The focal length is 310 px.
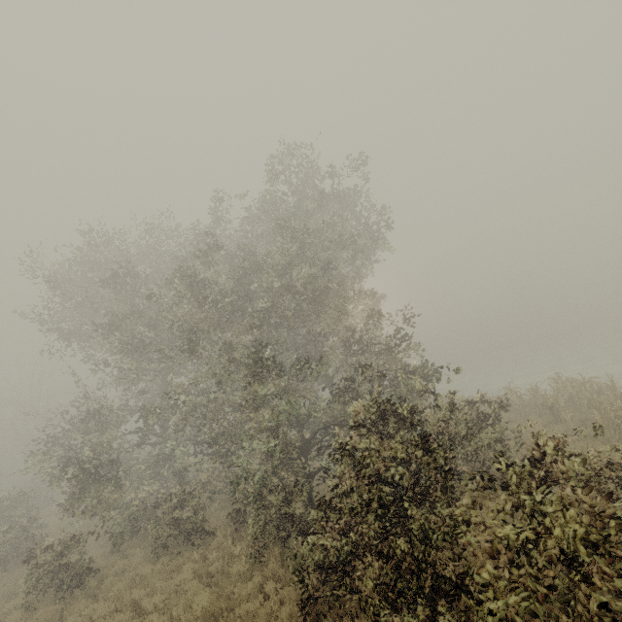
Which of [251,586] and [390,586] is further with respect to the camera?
[251,586]

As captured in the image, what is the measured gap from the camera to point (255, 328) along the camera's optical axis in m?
10.7

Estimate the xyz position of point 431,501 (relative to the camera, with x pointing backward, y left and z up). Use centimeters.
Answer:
(-633, -246, -387)

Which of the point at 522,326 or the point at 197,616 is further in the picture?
the point at 522,326

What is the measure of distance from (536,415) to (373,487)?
1627 cm

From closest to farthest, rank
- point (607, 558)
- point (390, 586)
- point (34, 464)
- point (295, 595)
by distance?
point (607, 558)
point (390, 586)
point (295, 595)
point (34, 464)

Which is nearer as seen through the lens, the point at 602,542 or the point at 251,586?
the point at 602,542

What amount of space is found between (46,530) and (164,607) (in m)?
18.3

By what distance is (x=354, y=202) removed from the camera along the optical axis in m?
16.2

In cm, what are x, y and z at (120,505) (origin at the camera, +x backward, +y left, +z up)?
(-1491, 916, -934)

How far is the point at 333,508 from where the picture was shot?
8492 millimetres

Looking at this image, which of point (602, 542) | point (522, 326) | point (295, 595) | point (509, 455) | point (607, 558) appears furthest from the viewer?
point (522, 326)

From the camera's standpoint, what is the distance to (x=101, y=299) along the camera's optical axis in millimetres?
16328

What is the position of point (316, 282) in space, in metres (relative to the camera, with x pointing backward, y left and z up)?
(-11.61, -0.20, 1.07)

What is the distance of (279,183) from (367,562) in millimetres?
14488

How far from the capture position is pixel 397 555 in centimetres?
557

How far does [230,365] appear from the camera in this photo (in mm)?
10867

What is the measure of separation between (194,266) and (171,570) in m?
11.4

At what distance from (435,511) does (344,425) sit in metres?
6.89
